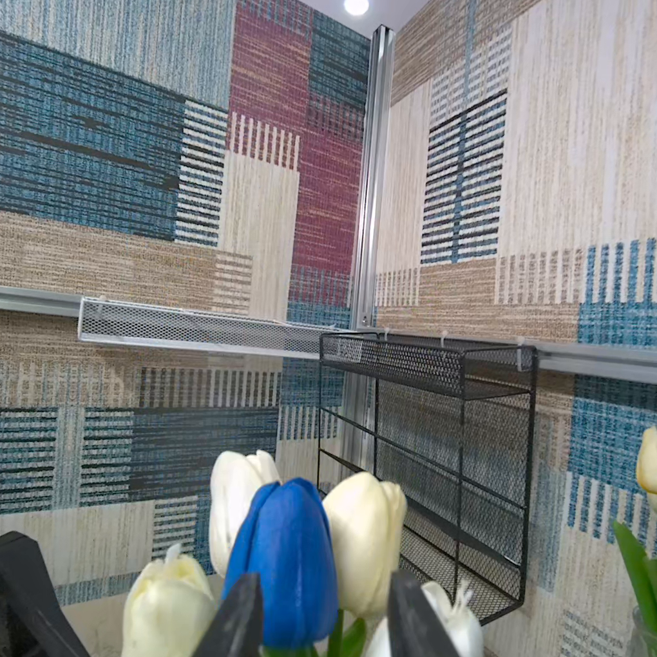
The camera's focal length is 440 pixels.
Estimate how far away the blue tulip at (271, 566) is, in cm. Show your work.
Physical size ≈ 3.1 cm
Opposite edges: (226, 572), (333, 558)
Size in pixels = √((333 - 226)² + (572 - 558)²) = 108 px
Depth = focal length · physical size / size in pixels = 440 · 3.1 / 108 = 12.6 cm
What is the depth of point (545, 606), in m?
0.540
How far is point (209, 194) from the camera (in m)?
0.723
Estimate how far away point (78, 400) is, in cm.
65.3
